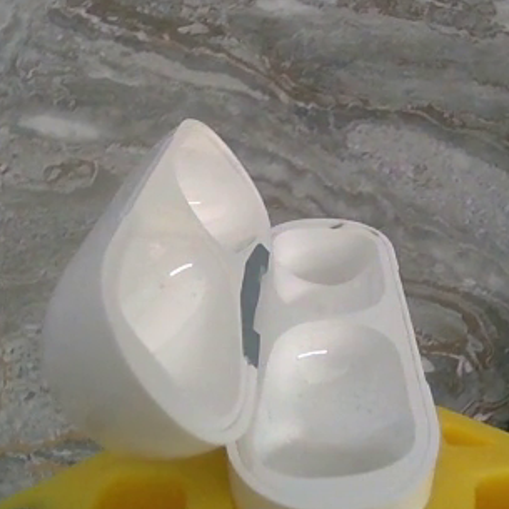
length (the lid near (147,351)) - 3.6 cm
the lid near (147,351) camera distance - 5.9 cm
